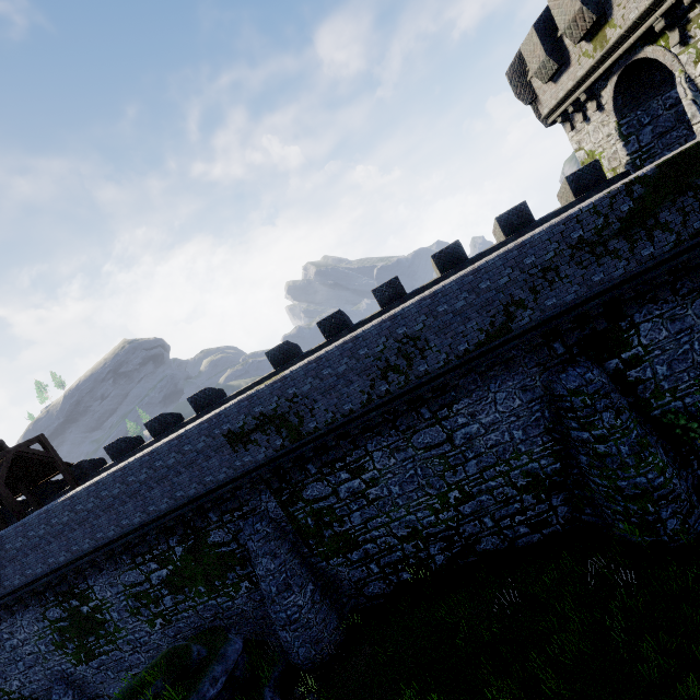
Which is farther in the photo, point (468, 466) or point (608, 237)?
point (468, 466)

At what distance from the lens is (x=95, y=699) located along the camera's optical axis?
702 inches

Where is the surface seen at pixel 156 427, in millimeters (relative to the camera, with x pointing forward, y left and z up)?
(18594, 10256, -4096)

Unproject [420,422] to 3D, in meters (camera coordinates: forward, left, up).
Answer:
(12.93, -2.61, -2.69)

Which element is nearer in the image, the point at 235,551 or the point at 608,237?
the point at 608,237

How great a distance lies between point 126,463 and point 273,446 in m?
6.34

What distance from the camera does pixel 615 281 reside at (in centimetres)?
1073

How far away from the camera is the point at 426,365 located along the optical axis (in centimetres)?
1198

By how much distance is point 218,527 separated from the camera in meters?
14.9

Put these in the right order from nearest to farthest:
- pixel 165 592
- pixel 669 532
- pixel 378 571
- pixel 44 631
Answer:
pixel 669 532 → pixel 378 571 → pixel 165 592 → pixel 44 631

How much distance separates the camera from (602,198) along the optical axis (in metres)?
10.4

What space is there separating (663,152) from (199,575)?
25.5m

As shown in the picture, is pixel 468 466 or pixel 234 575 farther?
pixel 234 575

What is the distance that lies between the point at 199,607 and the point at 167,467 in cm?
724

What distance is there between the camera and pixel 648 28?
10094mm

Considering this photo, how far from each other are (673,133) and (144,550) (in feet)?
88.6

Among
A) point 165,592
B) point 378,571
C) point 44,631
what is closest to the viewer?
point 378,571

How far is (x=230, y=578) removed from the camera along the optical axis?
50.3 ft

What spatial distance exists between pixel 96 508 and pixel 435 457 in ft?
46.8

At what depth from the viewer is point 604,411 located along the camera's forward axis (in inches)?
434

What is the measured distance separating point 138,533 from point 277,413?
28.0 ft

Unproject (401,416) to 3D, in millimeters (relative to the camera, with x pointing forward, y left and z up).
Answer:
(12961, -1924, -2450)

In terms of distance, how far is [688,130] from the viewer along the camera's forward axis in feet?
42.4
